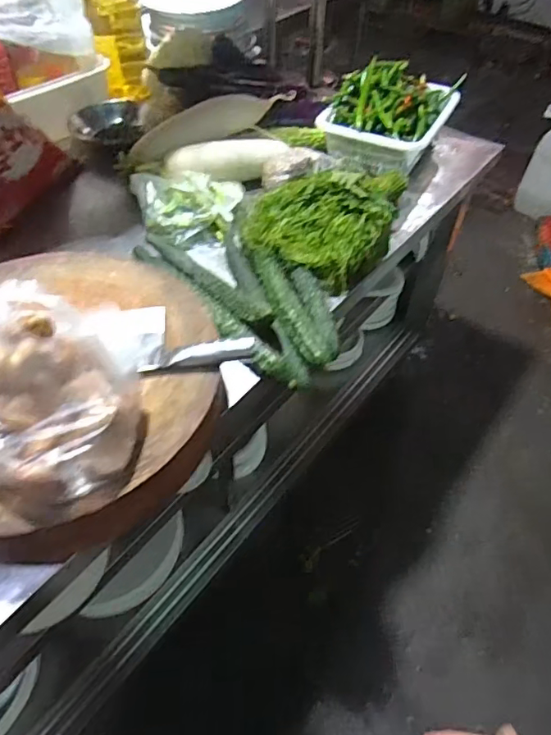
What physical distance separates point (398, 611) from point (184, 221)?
1.100 m

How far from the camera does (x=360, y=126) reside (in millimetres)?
1067

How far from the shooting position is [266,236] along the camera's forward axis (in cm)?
86.9

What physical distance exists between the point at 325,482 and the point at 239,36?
52.46 inches

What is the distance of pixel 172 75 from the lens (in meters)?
1.196

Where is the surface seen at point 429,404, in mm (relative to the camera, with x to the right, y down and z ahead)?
(508, 121, 1709)

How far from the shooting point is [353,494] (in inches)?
59.06

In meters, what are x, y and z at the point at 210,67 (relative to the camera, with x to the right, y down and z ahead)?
(-0.152, -0.698, 1.203)

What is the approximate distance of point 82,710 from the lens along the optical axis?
3.394ft

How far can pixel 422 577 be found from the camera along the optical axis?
138.8 centimetres

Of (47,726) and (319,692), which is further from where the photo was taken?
(319,692)

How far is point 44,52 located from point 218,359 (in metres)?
0.939

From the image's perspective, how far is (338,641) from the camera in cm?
131.0

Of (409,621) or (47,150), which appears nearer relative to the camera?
(47,150)

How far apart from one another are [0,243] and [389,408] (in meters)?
1.181

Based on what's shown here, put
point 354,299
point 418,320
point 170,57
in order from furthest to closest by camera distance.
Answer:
point 418,320 → point 170,57 → point 354,299

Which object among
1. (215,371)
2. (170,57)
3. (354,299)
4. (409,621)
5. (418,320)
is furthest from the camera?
(418,320)

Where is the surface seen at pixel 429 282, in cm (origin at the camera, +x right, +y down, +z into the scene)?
(48.8, -26.9, 164.0)

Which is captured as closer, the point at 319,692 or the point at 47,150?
the point at 47,150

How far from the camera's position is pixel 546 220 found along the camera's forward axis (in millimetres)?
2462

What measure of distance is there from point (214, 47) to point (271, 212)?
57.0 cm

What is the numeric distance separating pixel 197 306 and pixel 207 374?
12.7 centimetres

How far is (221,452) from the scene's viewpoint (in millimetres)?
1022
